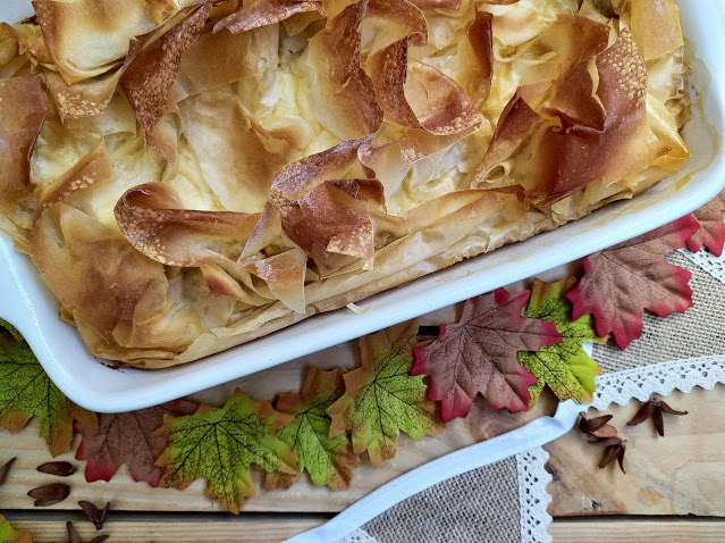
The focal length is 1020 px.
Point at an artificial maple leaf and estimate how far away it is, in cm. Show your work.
Pixel: (483, 354)
Edge pixels: (431, 399), (529, 293)
Size in the image = √((529 - 431)² + (399 - 293)²) = 144 px
Actual size ≈ 7.1 cm
Depth = focal length · actual size / size in the image = 1020 · 7.1 / 144 = 50.3 cm
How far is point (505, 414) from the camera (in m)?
0.51
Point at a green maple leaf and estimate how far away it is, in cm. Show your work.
Pixel: (385, 395)
Edge pixels: (373, 465), (398, 325)
Size in the image = √((398 - 373)² + (465 - 325)²) = 142 px
Actual size ≈ 6.9 cm
Depth = focal length · actual size / size in the image = 1020 · 6.9 / 142 = 49.6 cm
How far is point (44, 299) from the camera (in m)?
0.44
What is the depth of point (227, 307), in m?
0.45
